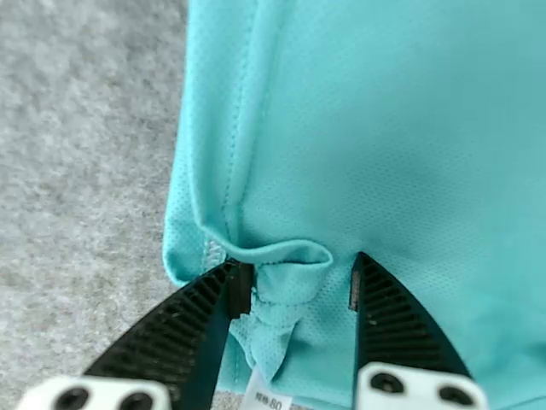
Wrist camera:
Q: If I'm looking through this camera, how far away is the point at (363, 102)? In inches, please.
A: Looks like 3.8 in.
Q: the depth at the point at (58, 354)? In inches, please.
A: The depth is 5.6 in.
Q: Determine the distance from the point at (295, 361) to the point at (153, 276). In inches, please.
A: About 2.3 in, straight-line.
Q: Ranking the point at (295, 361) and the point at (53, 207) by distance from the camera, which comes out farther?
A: I think the point at (295, 361).
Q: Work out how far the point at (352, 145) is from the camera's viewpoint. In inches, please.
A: That's 4.0 in.
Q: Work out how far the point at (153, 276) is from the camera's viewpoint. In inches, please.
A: Somewhere near 4.9 in.
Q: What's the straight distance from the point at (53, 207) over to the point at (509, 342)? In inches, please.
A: The distance is about 6.0 in.
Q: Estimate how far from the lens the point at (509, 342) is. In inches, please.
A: 5.2 in.
